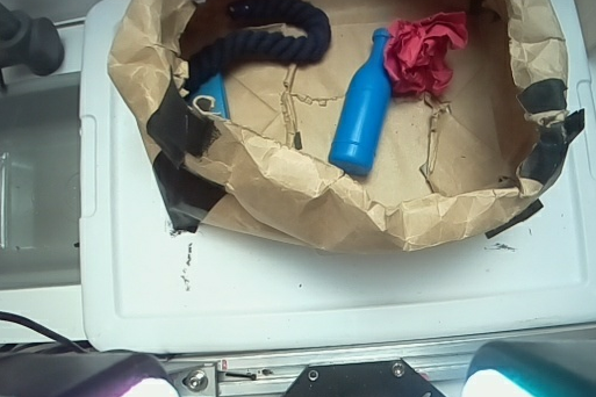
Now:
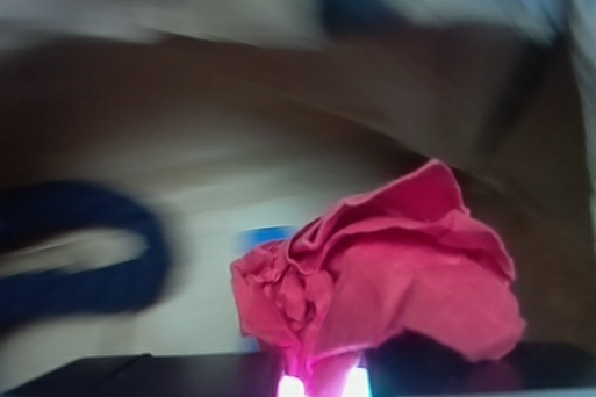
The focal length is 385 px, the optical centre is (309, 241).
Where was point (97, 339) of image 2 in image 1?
[280, 76]
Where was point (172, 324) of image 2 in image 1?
[319, 76]
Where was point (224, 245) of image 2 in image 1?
[352, 41]
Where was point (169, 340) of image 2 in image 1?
[316, 83]
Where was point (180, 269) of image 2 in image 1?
[327, 50]
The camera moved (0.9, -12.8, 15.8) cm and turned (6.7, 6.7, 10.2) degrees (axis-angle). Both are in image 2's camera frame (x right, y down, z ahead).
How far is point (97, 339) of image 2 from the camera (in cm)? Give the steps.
Match in image 1: (280, 76)
Lens distortion: too large to triangulate
Depth ≈ 15.5 cm
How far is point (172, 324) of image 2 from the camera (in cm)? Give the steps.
Match in image 1: (319, 76)
Lens distortion: small
Without the rotation = (319, 76) rotated by (-6.7, -6.7, -10.2) degrees = (250, 130)
Shift in y = 130 - 324 = -194 px
Pixels from centre = 130 - 241 = -111 px
Depth = (focal length · move down - pixels from centre · move ahead) / shift = (385 · (-12.8) - (-111) · 15.8) / (-194) = (-4928 - (-1753.8)) / (-194) = -3174.2 / (-194) = 16.4 cm
